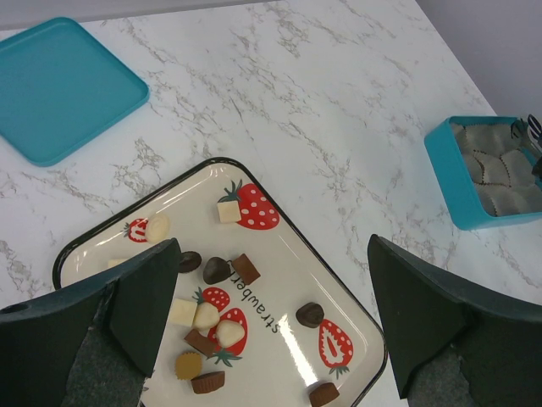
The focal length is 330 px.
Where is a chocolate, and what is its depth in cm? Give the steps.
Pixel: (243, 266)
Endpoints: (237, 257), (254, 281)
Span in pixels = √((254 − 237)² + (281 − 257)²) = 29 px
True span ≈ 3.5 cm
Depth = focal length × true span / span in pixels = 330 × 3.5 / 29 = 39.8 cm
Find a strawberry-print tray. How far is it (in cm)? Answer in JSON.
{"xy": [283, 356], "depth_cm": 39.9}
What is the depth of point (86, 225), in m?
0.399
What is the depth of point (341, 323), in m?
0.430
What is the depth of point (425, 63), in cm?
67.6
